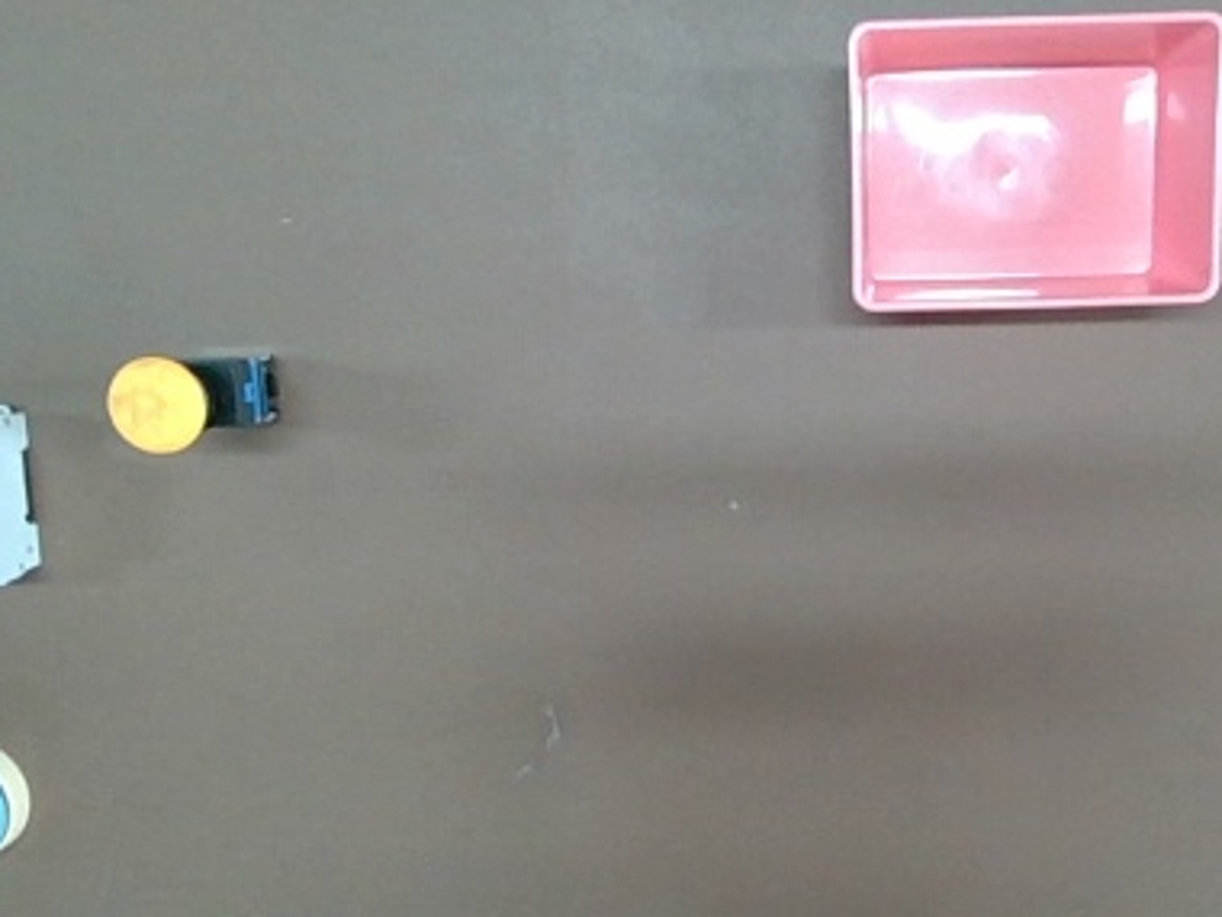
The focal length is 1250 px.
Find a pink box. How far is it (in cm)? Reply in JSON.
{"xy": [1037, 152], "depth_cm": 54.4}
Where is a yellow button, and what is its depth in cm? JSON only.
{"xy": [159, 407], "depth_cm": 49.7}
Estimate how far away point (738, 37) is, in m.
0.541
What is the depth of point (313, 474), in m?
0.581
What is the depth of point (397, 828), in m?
0.615
